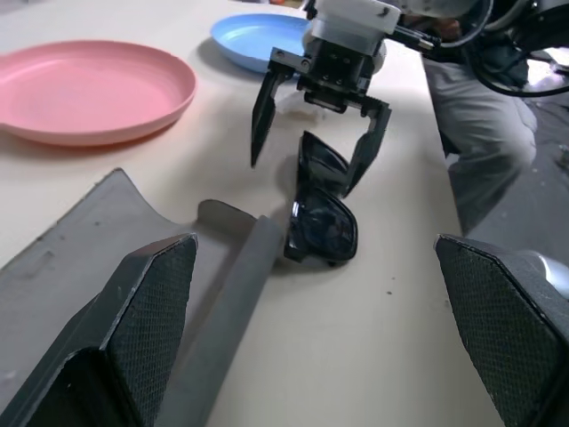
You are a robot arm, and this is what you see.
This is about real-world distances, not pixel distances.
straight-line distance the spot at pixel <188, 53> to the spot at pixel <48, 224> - 0.313 meters.
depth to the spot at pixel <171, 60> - 0.380 meters.
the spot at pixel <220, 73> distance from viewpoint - 0.415 meters.
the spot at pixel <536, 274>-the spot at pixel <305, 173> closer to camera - The spot at pixel <536, 274>.
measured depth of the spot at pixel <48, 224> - 0.224 meters.
